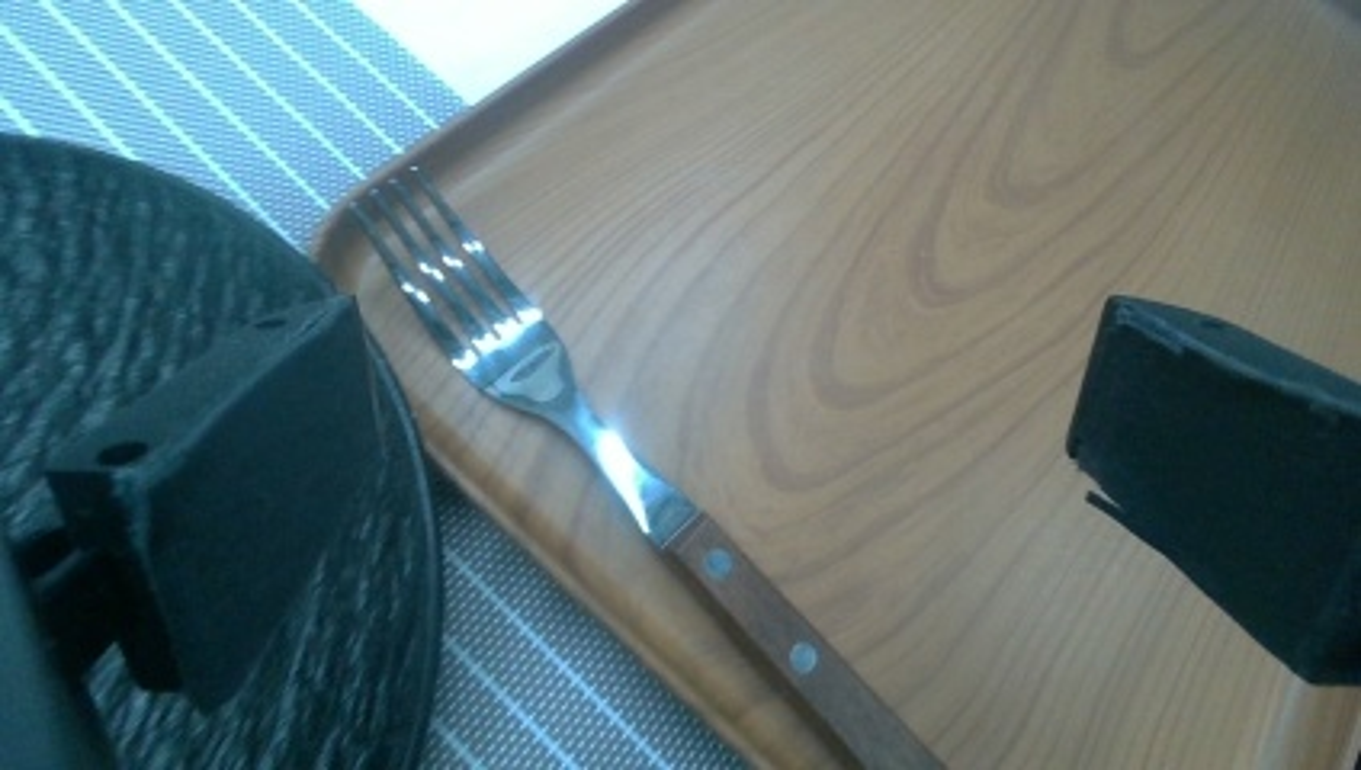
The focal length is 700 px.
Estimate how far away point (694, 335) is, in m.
0.18
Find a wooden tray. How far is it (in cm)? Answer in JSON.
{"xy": [820, 200], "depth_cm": 20.3}
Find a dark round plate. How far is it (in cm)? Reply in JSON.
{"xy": [139, 264], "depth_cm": 15.1}
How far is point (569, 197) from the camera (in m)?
0.19
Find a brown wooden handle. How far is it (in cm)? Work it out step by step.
Position in the image: (842, 701)
Endpoints: (782, 676), (822, 639)
Apparent size = √((822 - 782)² + (676 - 639)²) = 54 px
Real size ≈ 1.2 cm
Distance = focal length · real size / apparent size = 700 · 1.2 / 54 = 15.6 cm
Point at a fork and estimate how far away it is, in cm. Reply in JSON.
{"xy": [492, 335], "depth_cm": 17.0}
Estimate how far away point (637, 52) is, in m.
0.21
